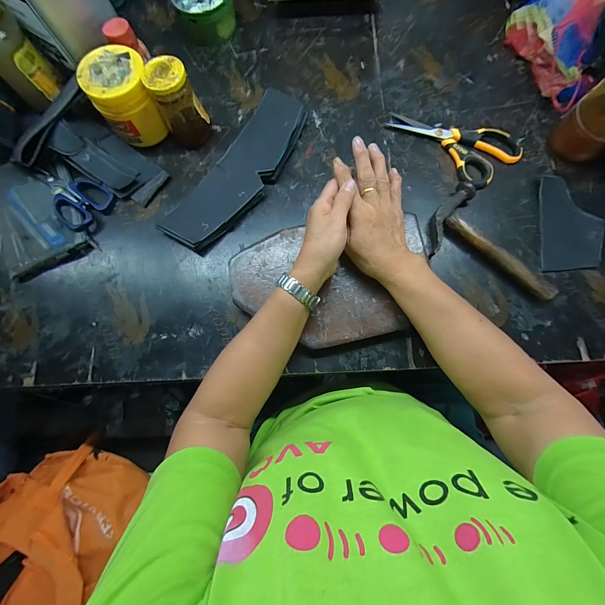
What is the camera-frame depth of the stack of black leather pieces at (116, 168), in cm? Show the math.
Edge pixels: (57, 124), (155, 194)
Physical size across the view ≈ 19.1 cm
Size in the image = sqrt((155 - 57)^2 + (194 - 124)^2) = 120 px
Focal length ≈ 280 px
Depth = focal length * physical size / size in the image = 280 * 19.1 / 120 = 44.6 cm
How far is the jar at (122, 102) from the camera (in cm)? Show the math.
Edge pixels: (94, 49), (162, 141)
Physical size across the view ≈ 17.6 cm
Size in the image = sqrt((162 - 94)^2 + (141 - 49)^2) = 114 px
Depth = focal length * physical size / size in the image = 280 * 17.6 / 114 = 43.2 cm
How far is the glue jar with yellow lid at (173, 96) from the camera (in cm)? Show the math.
Edge pixels: (155, 57), (199, 146)
Physical size across the view ≈ 15.2 cm
Size in the image = sqrt((199 - 155)^2 + (146 - 57)^2) = 99 px
Depth = focal length * physical size / size in the image = 280 * 15.2 / 99 = 43.0 cm
